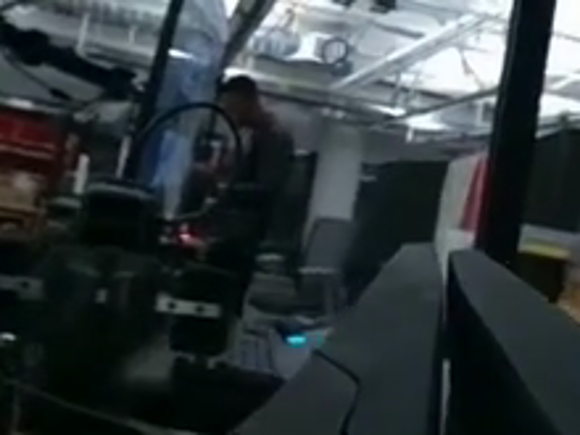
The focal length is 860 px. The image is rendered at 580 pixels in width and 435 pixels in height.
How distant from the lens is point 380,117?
5637 mm

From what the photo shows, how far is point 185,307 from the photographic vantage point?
641 millimetres

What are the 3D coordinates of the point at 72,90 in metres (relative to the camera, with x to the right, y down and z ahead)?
(-0.370, -0.219, 1.488)

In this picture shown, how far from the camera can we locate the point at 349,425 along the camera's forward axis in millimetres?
64

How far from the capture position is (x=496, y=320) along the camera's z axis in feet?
0.271

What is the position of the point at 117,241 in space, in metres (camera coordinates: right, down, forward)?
(-0.127, 0.016, 0.653)

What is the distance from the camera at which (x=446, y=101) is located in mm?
5641

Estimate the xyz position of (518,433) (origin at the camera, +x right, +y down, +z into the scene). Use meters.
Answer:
(0.020, 0.019, 0.075)

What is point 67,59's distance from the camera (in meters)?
1.451

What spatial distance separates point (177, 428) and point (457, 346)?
104.2 cm

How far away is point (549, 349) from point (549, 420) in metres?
0.011

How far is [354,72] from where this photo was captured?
5549mm

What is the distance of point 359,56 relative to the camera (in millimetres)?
5519

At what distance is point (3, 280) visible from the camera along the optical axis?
0.623 m
